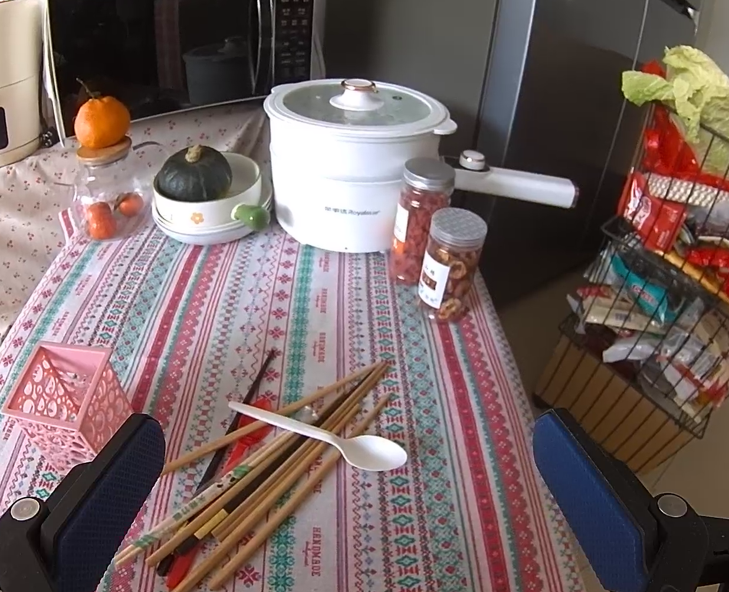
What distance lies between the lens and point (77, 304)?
0.453 meters

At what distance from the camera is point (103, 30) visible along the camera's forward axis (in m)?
0.478

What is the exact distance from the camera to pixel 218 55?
2.040ft

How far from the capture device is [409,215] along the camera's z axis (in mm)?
484

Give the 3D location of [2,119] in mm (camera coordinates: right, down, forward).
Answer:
(-605, -290, 492)

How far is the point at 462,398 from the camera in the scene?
413 mm

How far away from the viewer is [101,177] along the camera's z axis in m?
0.513

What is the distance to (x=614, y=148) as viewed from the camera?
2.956 ft

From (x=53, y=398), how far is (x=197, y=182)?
1.080 feet

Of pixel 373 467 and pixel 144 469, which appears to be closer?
pixel 144 469

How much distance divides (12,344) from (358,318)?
0.422m

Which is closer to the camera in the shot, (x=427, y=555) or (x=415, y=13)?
(x=427, y=555)

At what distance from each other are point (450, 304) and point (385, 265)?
0.409 feet

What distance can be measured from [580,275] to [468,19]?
0.785m

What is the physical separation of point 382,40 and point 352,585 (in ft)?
3.012

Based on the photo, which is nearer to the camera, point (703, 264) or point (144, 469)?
point (144, 469)

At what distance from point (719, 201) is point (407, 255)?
0.402m

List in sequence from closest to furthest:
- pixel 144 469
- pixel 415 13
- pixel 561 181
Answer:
pixel 144 469, pixel 561 181, pixel 415 13

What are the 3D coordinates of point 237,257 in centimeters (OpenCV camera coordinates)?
(-16.6, -5.0, 55.5)

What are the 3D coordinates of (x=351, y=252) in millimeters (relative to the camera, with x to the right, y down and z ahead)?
(-17, -57, 570)

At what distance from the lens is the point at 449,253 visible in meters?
0.435

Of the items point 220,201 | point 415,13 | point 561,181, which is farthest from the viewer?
point 415,13

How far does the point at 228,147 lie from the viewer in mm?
762
